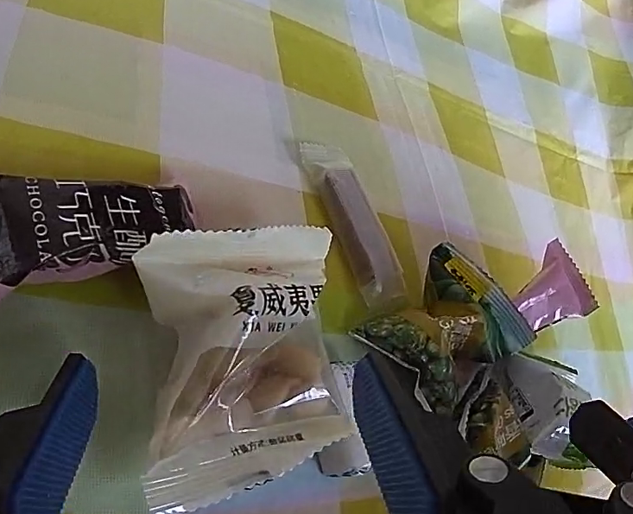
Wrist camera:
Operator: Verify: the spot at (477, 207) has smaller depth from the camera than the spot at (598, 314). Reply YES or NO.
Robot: YES
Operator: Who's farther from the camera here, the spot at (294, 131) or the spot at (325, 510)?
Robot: Looking at the spot at (294, 131) and the spot at (325, 510), the one further back is the spot at (294, 131).
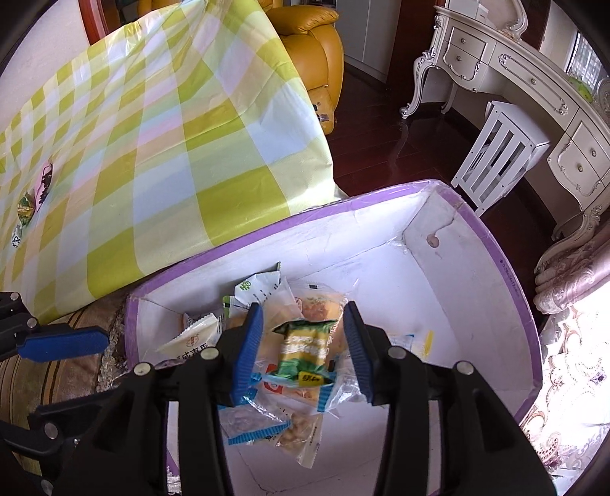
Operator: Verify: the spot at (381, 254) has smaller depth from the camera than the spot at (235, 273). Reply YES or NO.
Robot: NO
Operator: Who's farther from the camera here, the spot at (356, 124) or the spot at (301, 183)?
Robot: Looking at the spot at (356, 124) and the spot at (301, 183), the one further back is the spot at (356, 124).
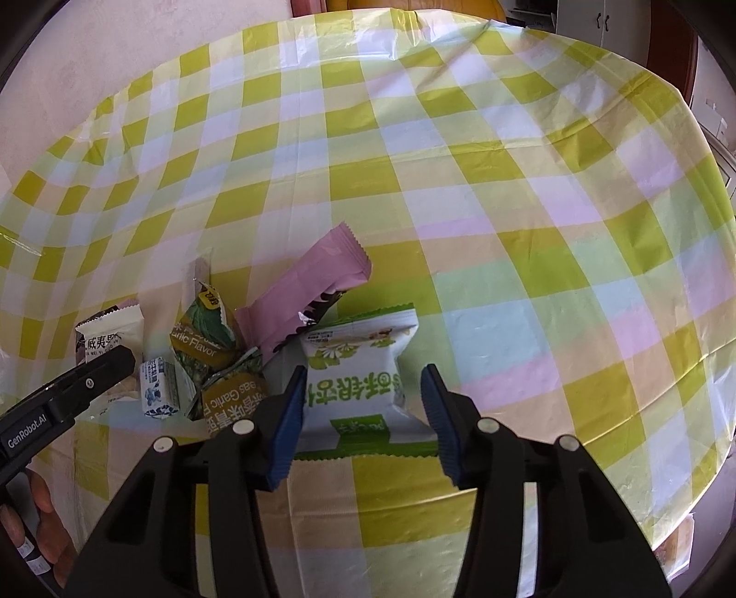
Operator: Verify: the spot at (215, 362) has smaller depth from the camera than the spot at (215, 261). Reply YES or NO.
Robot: YES
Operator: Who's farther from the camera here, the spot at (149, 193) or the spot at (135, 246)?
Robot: Looking at the spot at (149, 193) and the spot at (135, 246), the one further back is the spot at (149, 193).
